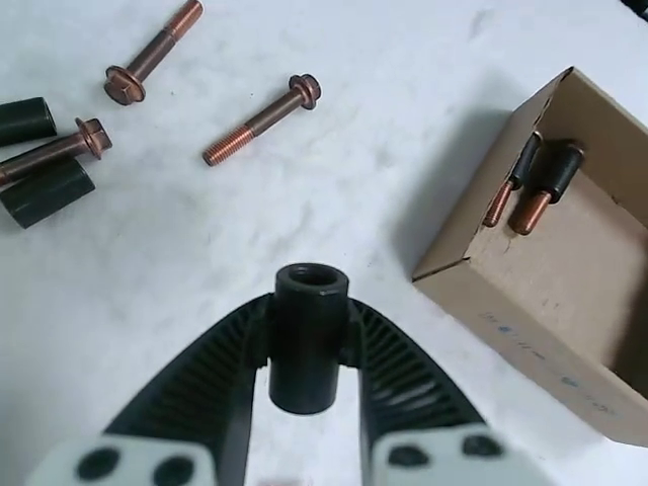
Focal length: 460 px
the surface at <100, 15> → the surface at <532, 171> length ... 0.266 metres
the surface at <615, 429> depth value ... 0.251 metres
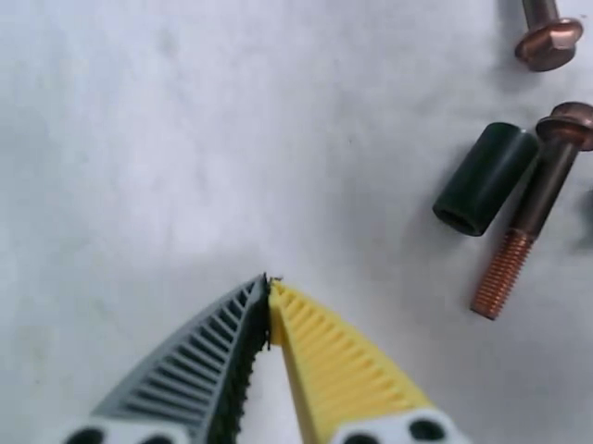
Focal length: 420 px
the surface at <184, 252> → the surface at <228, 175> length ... 0.031 metres
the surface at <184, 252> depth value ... 0.143 metres
